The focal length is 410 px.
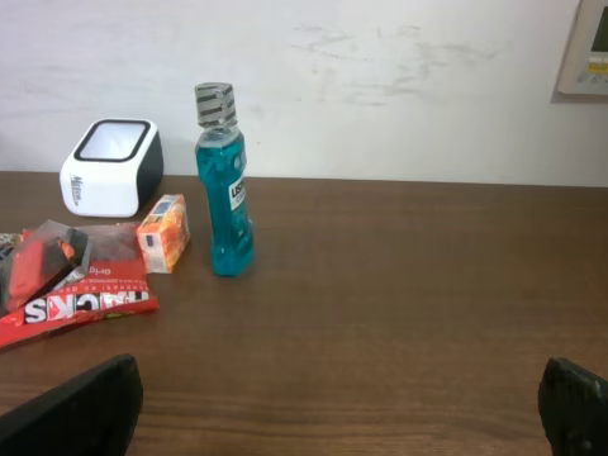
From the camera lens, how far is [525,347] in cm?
32.5

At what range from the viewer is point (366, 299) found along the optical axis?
1.250 ft

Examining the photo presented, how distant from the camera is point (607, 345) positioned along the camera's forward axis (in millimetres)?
324

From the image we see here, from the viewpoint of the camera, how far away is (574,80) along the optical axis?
0.542 meters

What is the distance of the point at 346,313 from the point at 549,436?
280mm

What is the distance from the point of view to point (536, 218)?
1.712 feet

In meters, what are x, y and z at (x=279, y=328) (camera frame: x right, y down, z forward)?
(-0.020, 0.085, 0.349)

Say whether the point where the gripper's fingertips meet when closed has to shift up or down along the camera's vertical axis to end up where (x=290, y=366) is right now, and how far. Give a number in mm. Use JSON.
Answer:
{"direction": "down", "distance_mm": 71}

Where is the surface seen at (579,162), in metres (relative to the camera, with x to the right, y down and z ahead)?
(0.430, -0.102, 0.603)

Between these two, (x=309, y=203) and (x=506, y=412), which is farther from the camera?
(x=309, y=203)

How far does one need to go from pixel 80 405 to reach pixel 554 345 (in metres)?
0.358

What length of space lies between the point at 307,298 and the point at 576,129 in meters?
0.495

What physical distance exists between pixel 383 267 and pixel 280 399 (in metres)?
0.186

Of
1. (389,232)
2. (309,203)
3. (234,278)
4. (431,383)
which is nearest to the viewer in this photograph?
(431,383)

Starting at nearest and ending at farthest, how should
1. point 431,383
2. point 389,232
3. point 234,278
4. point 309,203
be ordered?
point 431,383 → point 234,278 → point 389,232 → point 309,203

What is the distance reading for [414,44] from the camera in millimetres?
531

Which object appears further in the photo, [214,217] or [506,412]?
[214,217]

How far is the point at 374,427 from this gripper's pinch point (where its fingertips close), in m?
0.202

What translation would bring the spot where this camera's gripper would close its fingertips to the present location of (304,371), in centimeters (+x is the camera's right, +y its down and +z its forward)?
(-0.7, 7.3, 21.5)

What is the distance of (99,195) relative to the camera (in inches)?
19.80

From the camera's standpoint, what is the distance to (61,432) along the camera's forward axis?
0.073 metres

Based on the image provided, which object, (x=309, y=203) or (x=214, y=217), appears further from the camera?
(x=309, y=203)

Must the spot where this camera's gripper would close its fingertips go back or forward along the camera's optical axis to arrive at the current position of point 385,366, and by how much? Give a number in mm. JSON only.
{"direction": "forward", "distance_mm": 217}

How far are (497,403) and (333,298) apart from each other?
6.34 inches

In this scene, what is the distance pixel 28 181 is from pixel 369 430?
1.923 ft

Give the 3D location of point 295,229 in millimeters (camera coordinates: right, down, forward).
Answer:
(-9, 2, 493)

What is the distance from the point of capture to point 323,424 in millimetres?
270
